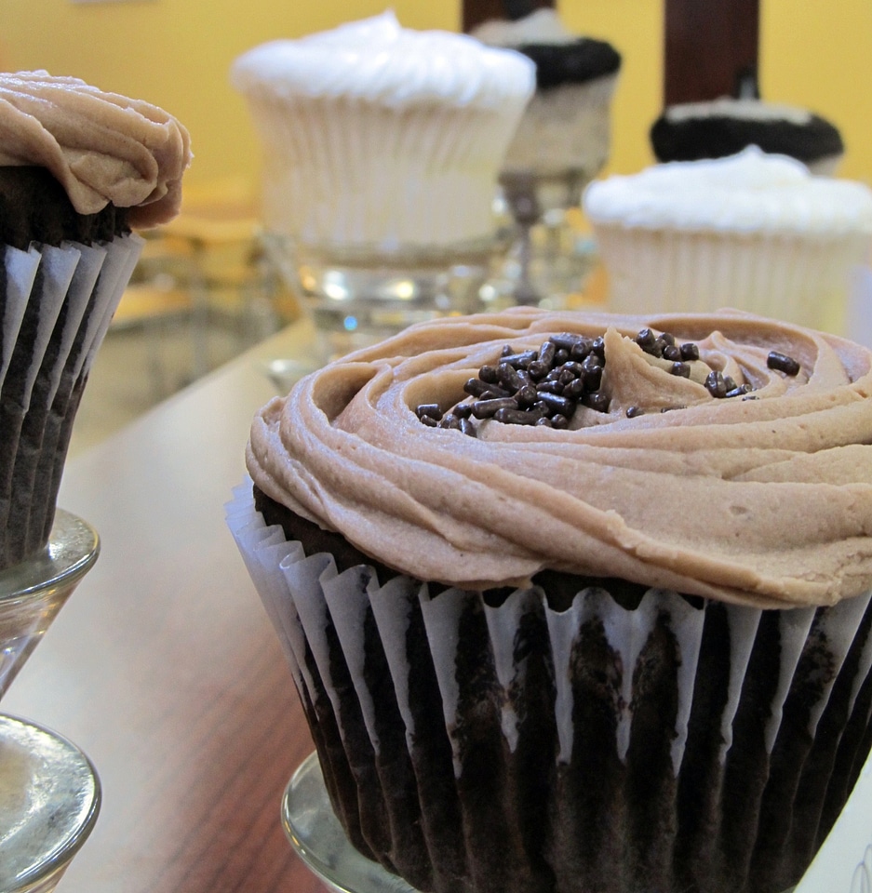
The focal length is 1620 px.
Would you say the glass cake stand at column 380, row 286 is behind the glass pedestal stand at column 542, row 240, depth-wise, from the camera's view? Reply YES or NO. NO
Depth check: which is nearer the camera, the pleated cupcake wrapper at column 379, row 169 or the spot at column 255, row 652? the spot at column 255, row 652
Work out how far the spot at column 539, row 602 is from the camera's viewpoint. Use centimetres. ~26.6 cm
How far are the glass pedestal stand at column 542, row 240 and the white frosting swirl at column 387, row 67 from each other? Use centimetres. ~17.0 cm
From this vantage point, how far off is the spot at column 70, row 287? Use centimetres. ~29.4 cm
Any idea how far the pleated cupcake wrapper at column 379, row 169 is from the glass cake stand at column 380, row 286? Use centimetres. ~3.2 cm
